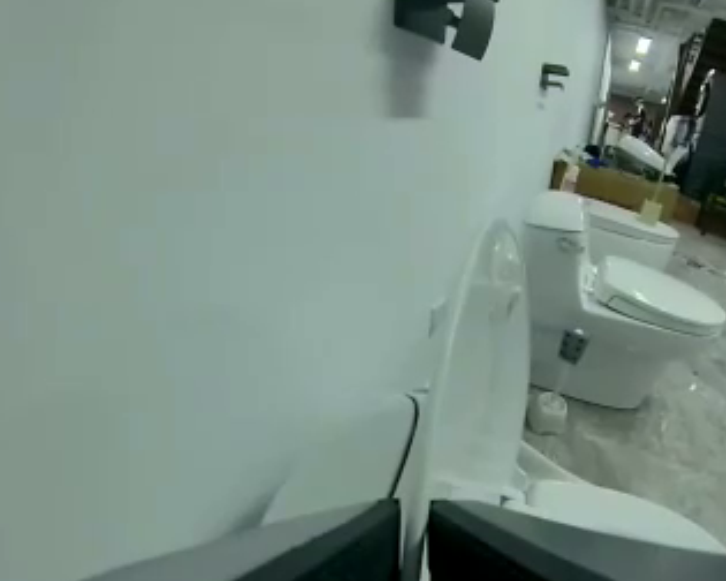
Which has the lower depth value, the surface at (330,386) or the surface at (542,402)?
surface at (330,386)
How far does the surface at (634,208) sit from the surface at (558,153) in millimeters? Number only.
639
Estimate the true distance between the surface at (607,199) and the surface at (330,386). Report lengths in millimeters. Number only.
2119
